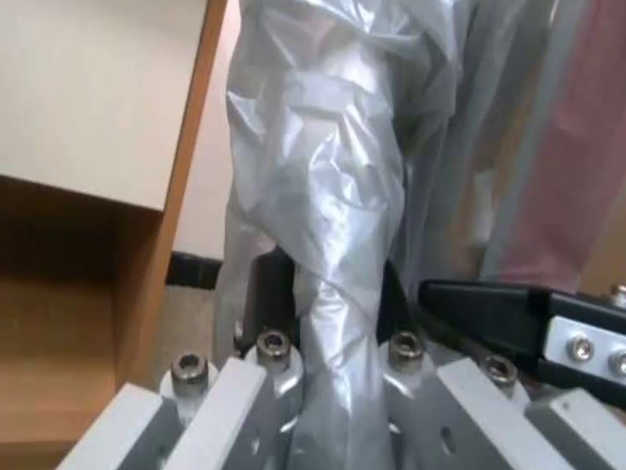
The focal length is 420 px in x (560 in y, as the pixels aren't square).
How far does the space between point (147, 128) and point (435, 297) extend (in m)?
0.225

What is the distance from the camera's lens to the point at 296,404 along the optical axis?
98 millimetres

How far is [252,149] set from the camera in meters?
0.131

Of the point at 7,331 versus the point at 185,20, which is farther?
the point at 7,331

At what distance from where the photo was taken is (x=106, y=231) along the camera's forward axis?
62.5 cm

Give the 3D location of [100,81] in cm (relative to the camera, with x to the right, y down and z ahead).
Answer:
(-14.4, -7.9, 27.0)

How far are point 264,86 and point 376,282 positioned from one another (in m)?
0.059

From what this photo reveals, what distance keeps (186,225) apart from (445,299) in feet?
1.932

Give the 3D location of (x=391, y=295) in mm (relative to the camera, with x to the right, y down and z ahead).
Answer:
(21, 12, 117)

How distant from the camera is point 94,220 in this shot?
0.612 meters

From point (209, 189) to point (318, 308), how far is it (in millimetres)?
610

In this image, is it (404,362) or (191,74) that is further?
(191,74)

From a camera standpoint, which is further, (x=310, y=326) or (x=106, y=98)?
(x=106, y=98)

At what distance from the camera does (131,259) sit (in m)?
0.446

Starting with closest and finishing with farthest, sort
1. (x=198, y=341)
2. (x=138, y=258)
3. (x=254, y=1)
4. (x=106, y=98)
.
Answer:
(x=254, y=1) → (x=106, y=98) → (x=138, y=258) → (x=198, y=341)

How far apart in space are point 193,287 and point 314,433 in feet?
2.244

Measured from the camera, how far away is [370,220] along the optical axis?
0.366ft

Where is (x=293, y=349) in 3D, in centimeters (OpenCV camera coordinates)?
(-0.5, 2.1, 10.3)

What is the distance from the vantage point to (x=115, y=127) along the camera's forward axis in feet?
0.937

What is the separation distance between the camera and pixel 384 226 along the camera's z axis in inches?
4.52

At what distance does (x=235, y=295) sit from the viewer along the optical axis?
14.5 cm

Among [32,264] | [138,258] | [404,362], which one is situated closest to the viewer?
[404,362]

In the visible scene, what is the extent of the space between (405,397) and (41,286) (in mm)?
561
